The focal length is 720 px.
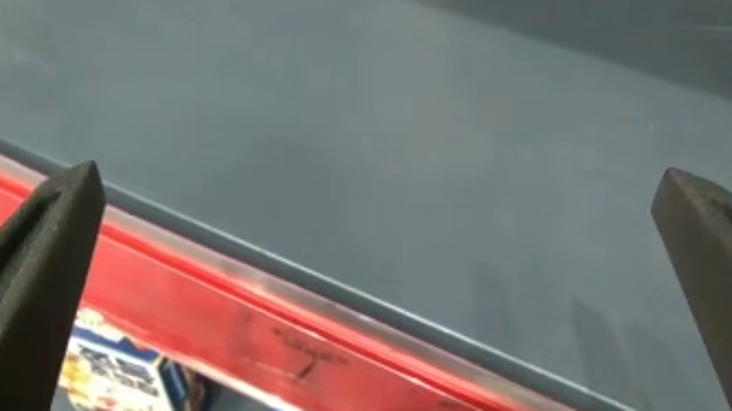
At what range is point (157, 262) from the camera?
0.835ft

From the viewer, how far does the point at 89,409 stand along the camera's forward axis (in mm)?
593

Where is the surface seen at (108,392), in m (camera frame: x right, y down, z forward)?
(-0.200, 0.145, 0.554)

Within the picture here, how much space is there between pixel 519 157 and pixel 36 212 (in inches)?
8.08

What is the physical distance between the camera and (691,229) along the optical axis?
116 millimetres

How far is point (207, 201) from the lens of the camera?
25.2cm

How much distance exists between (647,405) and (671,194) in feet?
0.413

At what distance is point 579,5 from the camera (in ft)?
1.090

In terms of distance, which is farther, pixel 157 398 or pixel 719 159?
pixel 157 398

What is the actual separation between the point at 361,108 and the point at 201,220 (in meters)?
0.079

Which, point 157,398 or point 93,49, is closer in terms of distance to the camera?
point 93,49

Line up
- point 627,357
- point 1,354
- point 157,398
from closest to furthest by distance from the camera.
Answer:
point 1,354
point 627,357
point 157,398

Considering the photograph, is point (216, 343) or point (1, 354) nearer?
point (1, 354)

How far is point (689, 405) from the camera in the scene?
22.6cm

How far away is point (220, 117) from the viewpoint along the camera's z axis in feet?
0.900

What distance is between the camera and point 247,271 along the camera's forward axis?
24.4cm

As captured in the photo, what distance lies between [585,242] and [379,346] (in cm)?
8.2

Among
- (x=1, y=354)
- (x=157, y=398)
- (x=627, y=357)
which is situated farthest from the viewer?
(x=157, y=398)

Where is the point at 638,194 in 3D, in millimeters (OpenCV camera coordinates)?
(100, -4, 273)

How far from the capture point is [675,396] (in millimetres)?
227

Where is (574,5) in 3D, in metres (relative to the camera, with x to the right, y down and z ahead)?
(0.093, -0.090, 0.332)

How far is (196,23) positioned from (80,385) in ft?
1.233

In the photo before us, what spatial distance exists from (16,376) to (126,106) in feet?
0.662
